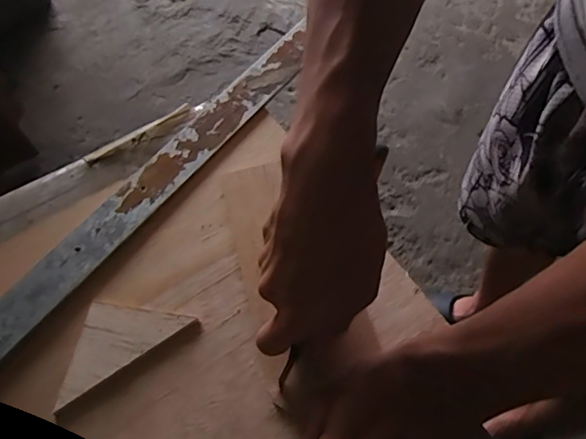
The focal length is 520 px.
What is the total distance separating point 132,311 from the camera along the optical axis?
14.32 inches

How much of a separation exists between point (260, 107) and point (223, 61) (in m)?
1.170

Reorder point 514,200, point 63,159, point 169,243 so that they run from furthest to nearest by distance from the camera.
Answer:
point 63,159 > point 514,200 > point 169,243

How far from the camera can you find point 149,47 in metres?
1.578

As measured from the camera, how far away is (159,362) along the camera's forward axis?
0.347 meters

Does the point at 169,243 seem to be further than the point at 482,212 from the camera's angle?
No

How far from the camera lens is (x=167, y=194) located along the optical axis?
404mm

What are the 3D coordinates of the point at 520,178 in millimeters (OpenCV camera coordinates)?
(223, -40, 504)

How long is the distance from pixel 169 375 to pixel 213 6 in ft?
4.962

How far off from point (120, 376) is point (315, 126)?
212 mm

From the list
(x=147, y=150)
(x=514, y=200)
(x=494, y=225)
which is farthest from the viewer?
(x=494, y=225)

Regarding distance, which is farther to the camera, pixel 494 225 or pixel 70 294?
pixel 494 225

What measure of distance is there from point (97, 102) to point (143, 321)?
1.261m

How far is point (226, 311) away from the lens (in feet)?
1.190

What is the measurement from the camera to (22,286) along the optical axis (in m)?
0.369

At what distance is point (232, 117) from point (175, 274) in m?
0.144

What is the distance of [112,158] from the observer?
0.433m

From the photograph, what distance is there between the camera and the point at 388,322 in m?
0.352

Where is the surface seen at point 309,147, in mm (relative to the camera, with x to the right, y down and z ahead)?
(8, -37, 264)

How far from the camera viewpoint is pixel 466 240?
1234 mm

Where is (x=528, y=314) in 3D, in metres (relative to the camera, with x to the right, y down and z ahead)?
(0.107, 0.044, 0.235)

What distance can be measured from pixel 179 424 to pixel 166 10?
1.583 m

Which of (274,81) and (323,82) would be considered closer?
(323,82)
